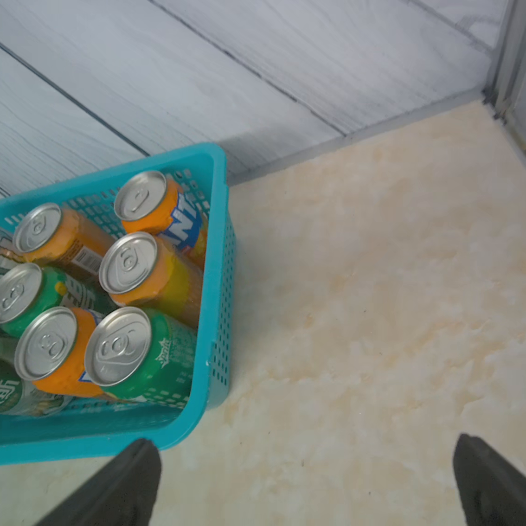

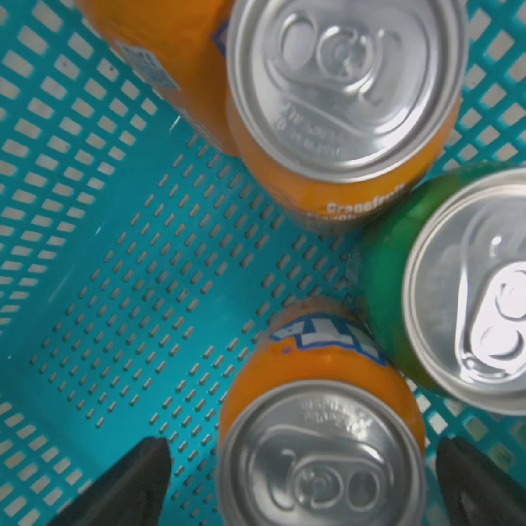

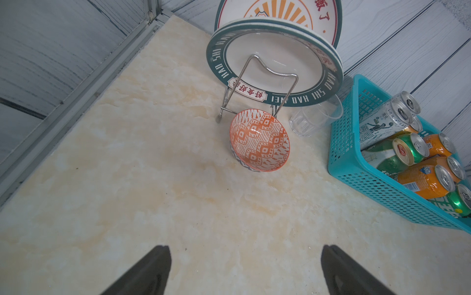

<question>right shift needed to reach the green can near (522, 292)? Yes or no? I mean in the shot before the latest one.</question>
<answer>yes</answer>
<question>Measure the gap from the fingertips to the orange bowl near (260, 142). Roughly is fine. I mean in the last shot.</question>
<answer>25cm</answer>
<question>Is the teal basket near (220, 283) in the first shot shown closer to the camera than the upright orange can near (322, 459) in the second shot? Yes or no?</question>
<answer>no</answer>
